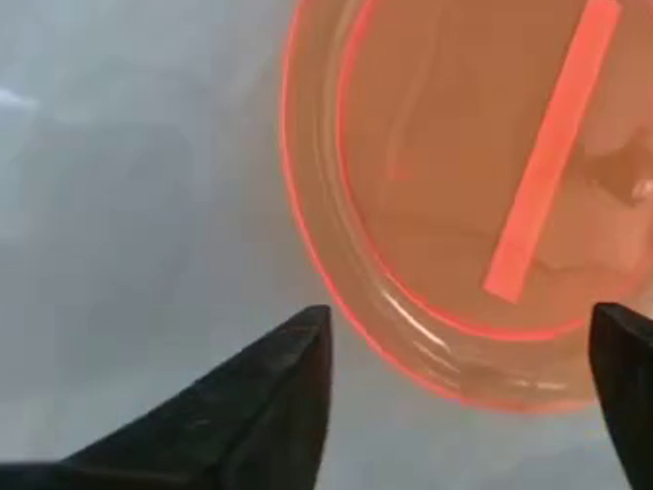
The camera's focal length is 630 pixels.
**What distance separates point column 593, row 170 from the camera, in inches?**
7.6 in.

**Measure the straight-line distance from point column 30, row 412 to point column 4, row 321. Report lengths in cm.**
Best guess: 2.2 cm.

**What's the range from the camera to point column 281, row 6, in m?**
0.161 m, roughly.

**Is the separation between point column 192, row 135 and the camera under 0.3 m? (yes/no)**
Yes

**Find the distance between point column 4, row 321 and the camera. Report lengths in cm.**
Approximately 14.9 cm.

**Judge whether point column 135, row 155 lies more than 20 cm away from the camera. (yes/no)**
No

